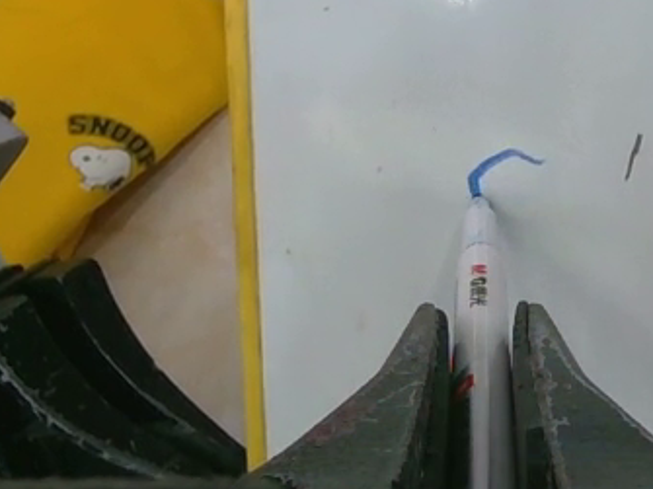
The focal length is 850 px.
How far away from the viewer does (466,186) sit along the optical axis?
0.205 meters

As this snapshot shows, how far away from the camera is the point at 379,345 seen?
23.4cm

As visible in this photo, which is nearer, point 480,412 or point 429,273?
point 480,412

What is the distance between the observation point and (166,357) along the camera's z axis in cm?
43.8

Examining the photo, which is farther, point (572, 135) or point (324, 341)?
point (324, 341)

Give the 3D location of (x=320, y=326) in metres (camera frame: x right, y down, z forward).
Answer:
(0.000, 0.022, 0.240)

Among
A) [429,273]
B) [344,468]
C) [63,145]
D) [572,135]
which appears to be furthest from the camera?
[63,145]

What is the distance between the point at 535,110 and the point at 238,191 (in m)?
0.085

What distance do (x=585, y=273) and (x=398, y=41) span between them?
0.235 ft

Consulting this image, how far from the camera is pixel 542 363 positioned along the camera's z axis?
10.9 centimetres

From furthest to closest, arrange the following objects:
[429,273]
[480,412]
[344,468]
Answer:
1. [429,273]
2. [480,412]
3. [344,468]

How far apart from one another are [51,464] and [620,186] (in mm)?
177

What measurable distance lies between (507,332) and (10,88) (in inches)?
15.74

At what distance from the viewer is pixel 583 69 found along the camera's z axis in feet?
0.594

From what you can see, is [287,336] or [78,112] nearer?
[287,336]

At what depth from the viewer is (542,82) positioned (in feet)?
0.612

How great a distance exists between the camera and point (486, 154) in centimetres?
20.0

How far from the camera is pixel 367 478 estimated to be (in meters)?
0.080

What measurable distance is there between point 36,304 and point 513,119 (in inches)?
6.44

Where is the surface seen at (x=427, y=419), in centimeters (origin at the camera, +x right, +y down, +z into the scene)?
(1.2, 2.0, 9.7)

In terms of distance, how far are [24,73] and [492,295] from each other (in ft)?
1.279

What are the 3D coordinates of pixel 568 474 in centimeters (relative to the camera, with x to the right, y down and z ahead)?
(2.2, 2.1, 7.6)

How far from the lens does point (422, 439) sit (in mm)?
92
